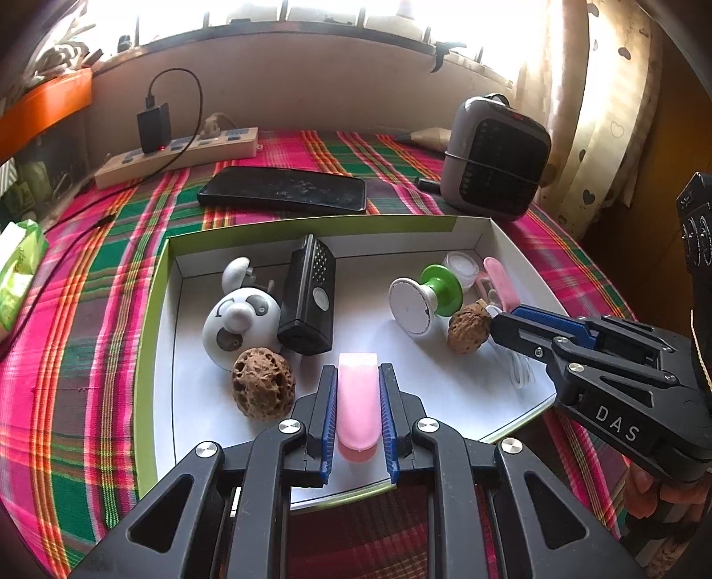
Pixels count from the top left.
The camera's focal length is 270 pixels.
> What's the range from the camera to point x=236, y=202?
About 8.5 inches.
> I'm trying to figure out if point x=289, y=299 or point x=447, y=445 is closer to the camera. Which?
Point x=447, y=445.
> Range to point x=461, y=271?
About 7.0 inches.
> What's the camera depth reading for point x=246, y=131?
About 12.4 inches.
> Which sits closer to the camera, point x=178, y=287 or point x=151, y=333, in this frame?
Point x=151, y=333.
